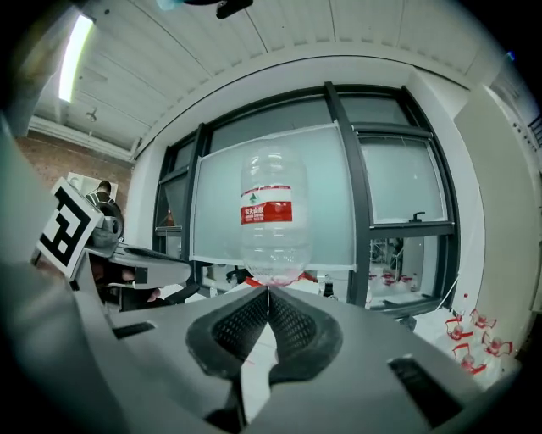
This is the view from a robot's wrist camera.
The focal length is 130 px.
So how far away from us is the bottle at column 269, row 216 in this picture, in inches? Around 13.1 in.
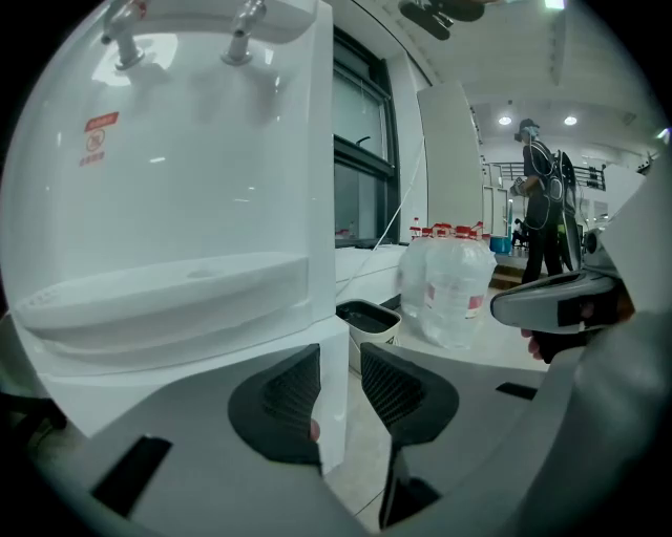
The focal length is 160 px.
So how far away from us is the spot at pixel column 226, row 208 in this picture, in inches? Around 3.9 in.
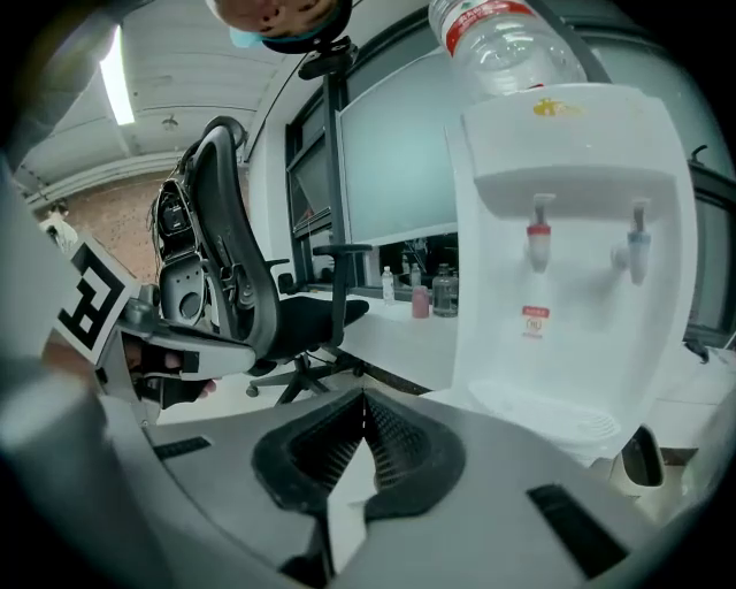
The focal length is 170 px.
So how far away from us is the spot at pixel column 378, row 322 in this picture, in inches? Around 30.9 in.
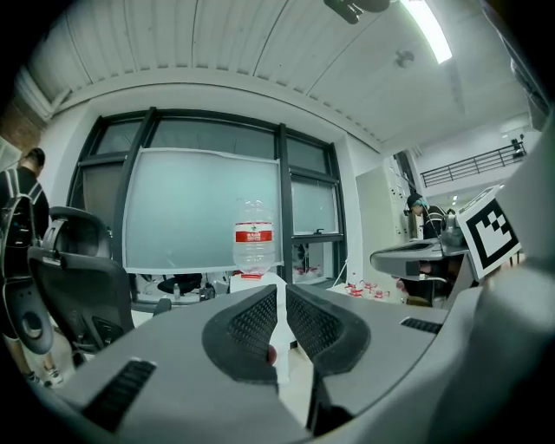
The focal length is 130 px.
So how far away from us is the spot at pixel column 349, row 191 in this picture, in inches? Around 65.3 in.
